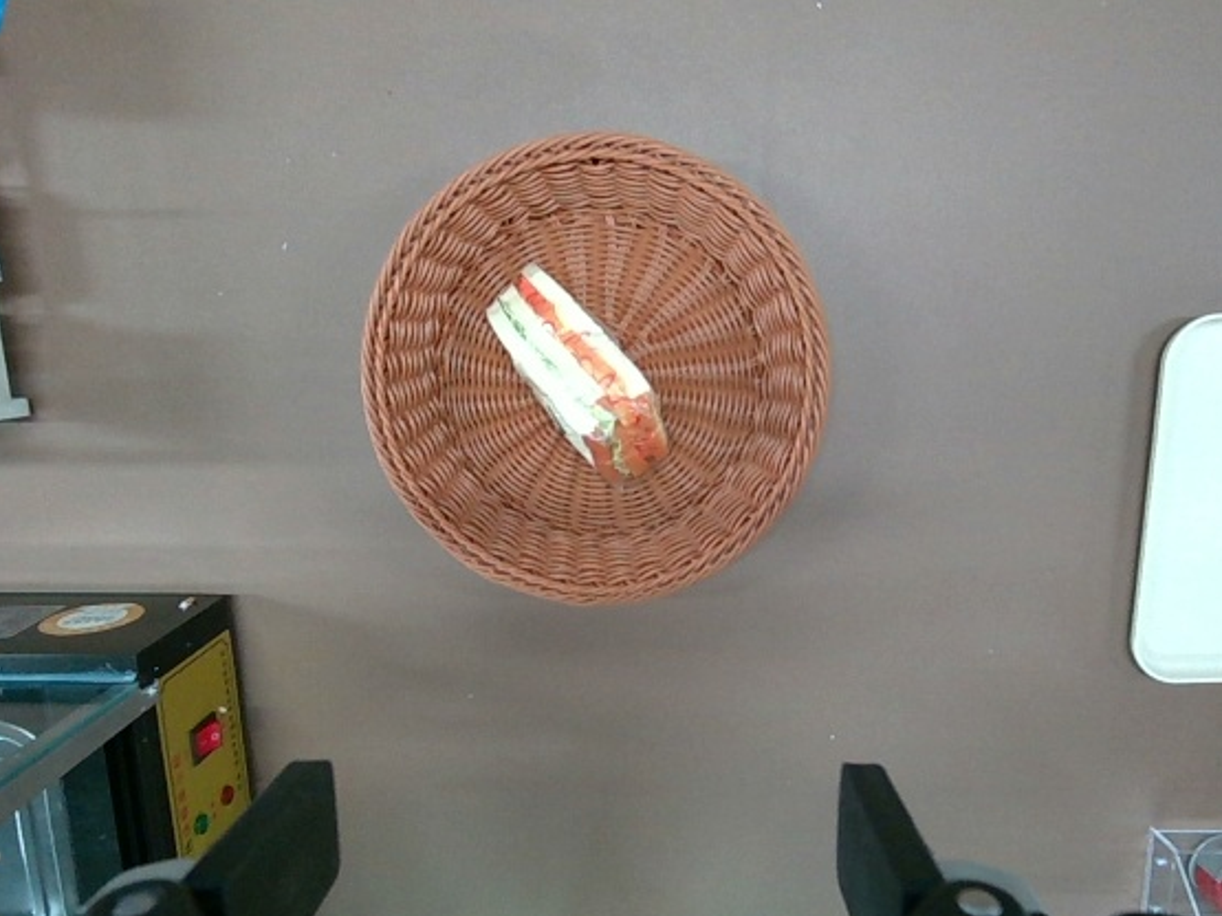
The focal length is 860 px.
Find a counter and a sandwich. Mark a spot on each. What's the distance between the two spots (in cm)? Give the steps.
Counter: pixel (1007, 164), depth ~ 55.3 cm
Sandwich: pixel (577, 371), depth ~ 48.4 cm
Offset across the image ~ 31.0 cm
Depth offset = 55.3 - 48.4 = 6.9 cm
Straight-line distance = sqrt(offset across the image**2 + depth offset**2) = sqrt(31.0**2 + 6.9**2) = 31.8 cm
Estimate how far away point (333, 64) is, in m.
0.546
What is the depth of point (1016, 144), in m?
0.551
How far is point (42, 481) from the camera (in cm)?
60.9
